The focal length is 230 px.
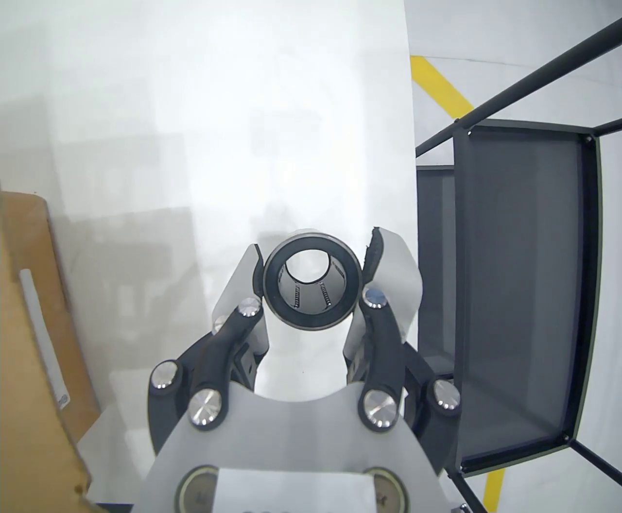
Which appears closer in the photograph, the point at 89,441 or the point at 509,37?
the point at 89,441

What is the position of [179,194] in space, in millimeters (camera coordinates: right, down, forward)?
(-117, -51, 213)

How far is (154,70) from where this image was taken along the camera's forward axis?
0.199 meters

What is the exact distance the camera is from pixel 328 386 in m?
0.249

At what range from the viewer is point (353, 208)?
228 mm

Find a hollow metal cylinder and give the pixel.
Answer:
[312, 288]

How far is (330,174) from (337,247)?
136 mm

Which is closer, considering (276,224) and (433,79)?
(276,224)

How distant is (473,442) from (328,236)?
720 millimetres

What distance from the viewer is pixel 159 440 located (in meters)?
0.062

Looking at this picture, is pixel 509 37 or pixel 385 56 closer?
pixel 385 56

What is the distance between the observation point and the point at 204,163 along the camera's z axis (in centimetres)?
21.2

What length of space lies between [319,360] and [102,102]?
328mm

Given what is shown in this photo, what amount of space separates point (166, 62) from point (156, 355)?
0.924 ft

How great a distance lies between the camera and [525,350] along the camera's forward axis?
19.42 inches

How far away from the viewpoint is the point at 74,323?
8.56 inches

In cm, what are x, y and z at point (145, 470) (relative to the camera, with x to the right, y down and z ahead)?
(-18.2, 25.3, 24.1)

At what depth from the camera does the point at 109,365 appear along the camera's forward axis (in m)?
0.225
